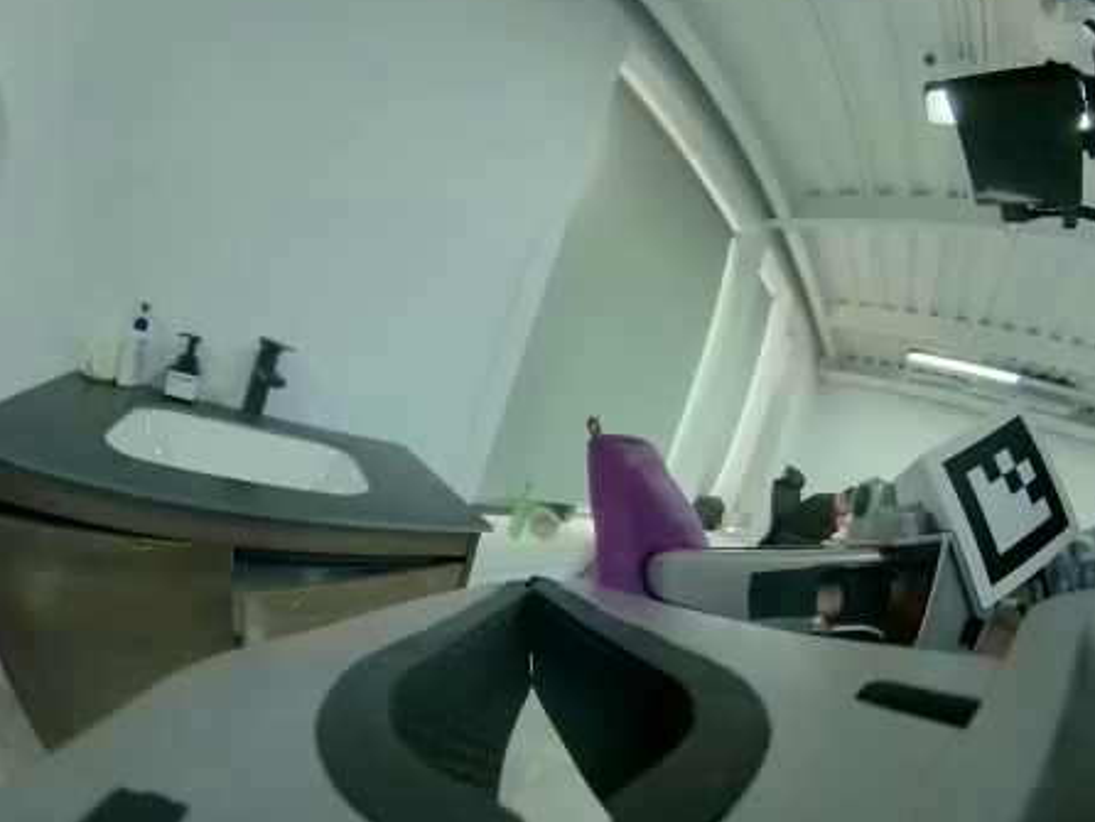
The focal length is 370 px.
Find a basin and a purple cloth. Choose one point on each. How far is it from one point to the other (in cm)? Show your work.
Basin: pixel (180, 440), depth ~ 59.3 cm
Purple cloth: pixel (644, 514), depth ~ 17.1 cm
Offset in the image plane ~ 73.3 cm
Depth offset = 59.3 - 17.1 = 42.2 cm
Straight-line distance = sqrt(offset in the image plane**2 + depth offset**2) = sqrt(73.3**2 + 42.2**2) = 84.6 cm
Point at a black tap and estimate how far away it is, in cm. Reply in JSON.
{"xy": [263, 379], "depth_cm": 69.3}
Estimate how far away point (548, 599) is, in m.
0.095
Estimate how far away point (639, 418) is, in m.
2.084
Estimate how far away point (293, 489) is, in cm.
52.2
